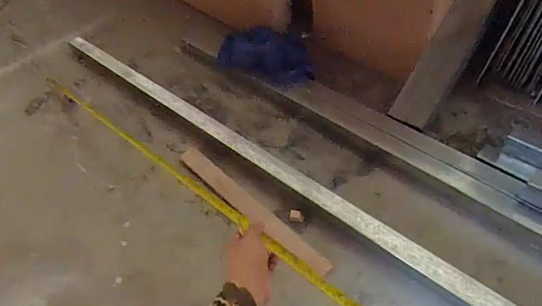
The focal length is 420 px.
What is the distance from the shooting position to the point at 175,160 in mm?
1123

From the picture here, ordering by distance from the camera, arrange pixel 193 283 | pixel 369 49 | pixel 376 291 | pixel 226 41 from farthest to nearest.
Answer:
pixel 226 41 > pixel 369 49 > pixel 193 283 > pixel 376 291

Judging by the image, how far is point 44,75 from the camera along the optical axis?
154.3cm

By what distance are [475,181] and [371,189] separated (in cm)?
22.8

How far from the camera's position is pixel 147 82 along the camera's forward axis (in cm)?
127.8

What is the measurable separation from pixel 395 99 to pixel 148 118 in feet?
2.255

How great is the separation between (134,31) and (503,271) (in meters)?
1.374

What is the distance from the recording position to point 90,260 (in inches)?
37.38

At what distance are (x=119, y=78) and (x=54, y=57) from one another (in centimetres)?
47.6

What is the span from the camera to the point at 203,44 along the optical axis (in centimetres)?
138.2

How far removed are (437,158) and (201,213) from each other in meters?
0.579

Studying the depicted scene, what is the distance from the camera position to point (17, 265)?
0.929 metres

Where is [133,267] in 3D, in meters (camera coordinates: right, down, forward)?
(-0.311, 0.258, 0.950)

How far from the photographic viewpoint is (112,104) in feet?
4.103

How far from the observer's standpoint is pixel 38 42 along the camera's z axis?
163.8 cm

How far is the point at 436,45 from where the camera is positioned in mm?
1001

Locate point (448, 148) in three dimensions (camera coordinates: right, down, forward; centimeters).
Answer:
(42.8, -1.0, 101.4)

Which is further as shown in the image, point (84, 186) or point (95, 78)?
point (95, 78)

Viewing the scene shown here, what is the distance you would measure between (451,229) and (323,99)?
49.1 cm

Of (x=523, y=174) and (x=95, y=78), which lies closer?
(x=523, y=174)

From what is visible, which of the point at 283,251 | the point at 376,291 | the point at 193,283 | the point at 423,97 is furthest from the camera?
the point at 423,97

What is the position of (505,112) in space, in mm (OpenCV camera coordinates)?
(587, -101, 1052)

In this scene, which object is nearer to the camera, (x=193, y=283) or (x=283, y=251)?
(x=283, y=251)
